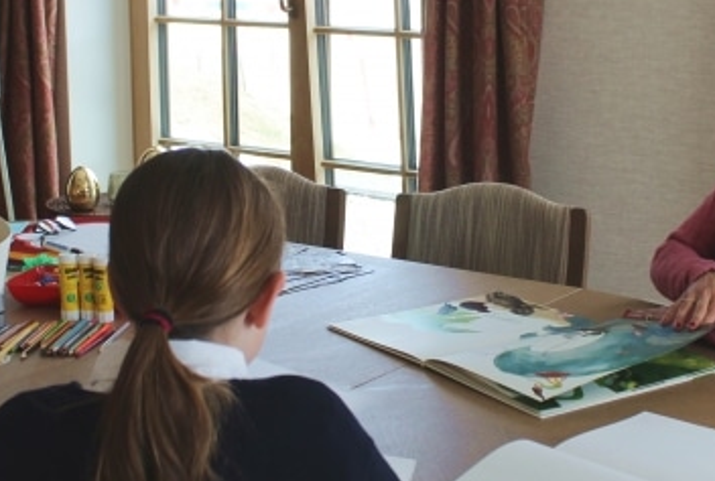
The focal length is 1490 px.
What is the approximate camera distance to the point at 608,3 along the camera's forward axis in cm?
393

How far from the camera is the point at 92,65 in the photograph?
5377 mm

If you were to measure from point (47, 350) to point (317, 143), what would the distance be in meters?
2.72

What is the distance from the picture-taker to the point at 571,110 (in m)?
4.08

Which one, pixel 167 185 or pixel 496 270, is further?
pixel 496 270

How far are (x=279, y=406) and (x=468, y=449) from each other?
0.66m

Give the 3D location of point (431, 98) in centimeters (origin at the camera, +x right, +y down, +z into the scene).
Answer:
(21, -40, 417)

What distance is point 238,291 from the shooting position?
4.31ft

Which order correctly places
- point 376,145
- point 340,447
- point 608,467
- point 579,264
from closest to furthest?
point 340,447, point 608,467, point 579,264, point 376,145

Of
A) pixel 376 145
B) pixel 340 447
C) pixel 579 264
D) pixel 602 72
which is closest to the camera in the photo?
pixel 340 447

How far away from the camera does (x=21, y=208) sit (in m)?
5.28

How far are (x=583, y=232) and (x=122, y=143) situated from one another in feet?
9.84

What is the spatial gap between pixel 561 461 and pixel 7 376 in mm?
844

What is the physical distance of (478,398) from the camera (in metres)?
2.05

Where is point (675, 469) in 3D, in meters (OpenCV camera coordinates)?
(0.38, 0.27, 1.78)

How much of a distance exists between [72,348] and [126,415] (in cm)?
109

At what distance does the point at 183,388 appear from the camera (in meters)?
1.23

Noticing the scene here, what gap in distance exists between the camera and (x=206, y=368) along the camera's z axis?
4.29 ft

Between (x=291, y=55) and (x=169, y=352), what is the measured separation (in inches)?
147

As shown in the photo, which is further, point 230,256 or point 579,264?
point 579,264

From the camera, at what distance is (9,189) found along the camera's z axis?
5.14 metres

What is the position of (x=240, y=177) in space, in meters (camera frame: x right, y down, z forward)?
(-0.10, -0.06, 1.33)

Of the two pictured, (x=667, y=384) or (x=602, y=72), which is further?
(x=602, y=72)
